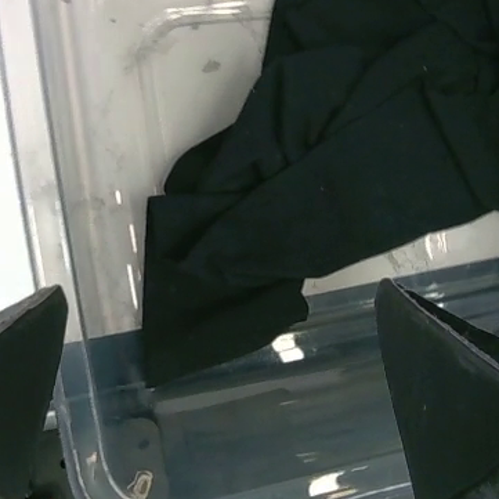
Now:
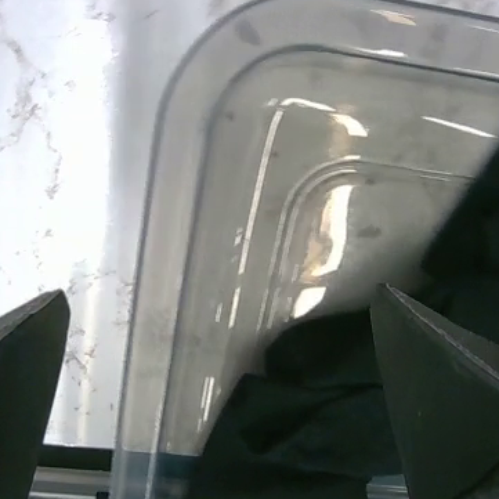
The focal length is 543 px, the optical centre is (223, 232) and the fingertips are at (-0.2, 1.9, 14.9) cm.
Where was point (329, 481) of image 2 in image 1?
[263, 288]
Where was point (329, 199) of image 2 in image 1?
[169, 47]
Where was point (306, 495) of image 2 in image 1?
[247, 310]
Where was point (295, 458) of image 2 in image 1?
[219, 267]
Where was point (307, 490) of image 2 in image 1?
[245, 303]
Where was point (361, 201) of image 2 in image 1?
[194, 43]
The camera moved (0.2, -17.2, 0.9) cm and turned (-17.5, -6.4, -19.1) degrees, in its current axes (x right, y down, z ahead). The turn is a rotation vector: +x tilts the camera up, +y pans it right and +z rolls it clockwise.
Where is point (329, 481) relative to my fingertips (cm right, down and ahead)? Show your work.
Match in image 1: (263, 288)
Lens distortion: small
Corrected for the turn = (263, 288) rotated by (17.5, 6.4, 19.1) degrees = (332, 144)
Parallax in y = 144 - 481 = -337 px
Pixels from centre = 144 - 232 = -88 px
Depth = (focal length · move down - pixels from centre · move ahead) / parallax = (543 · (-17.2) - (-88) · 0.9) / (-337) = (-9339.6 - (-79.2)) / (-337) = -9260.4 / (-337) = 27.5 cm
Right of the camera = (x - centre x) · depth / focal length = (329 - 223) · 27.5 / 543 = 5.4 cm
Down from the camera = (y - centre y) · depth / focal length = (481 - 232) · 27.5 / 543 = 12.6 cm
From the fingertips = (right, down, depth) - fingertips = (5.4, 12.6, 27.5) - (-0.2, 1.9, 14.9) = (5.6, 10.7, 12.6) cm
Is that point where the fingertips would close? no
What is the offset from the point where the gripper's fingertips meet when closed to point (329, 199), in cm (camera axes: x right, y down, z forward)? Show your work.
Match in image 1: (169, 47)
Lens distortion: small
Corrected for the turn = (169, 47) rotated by (17.5, 6.4, 19.1) degrees = (331, -163)
Parallax in y = -163 - 199 = -362 px
Pixels from centre = -163 - 232 = -395 px
Depth = (focal length · move down - pixels from centre · move ahead) / parallax = (543 · (-17.2) - (-395) · 0.9) / (-362) = (-9339.6 - (-355.5)) / (-362) = -8984.1 / (-362) = 24.8 cm
Right of the camera = (x - centre x) · depth / focal length = (329 - 223) · 24.8 / 543 = 4.8 cm
Down from the camera = (y - centre y) · depth / focal length = (199 - 232) · 24.8 / 543 = -1.5 cm
From the fingertips = (right, down, depth) - fingertips = (4.8, -1.5, 24.8) - (-0.2, 1.9, 14.9) = (5.0, -3.4, 9.9) cm
Is that point where the fingertips would close? no
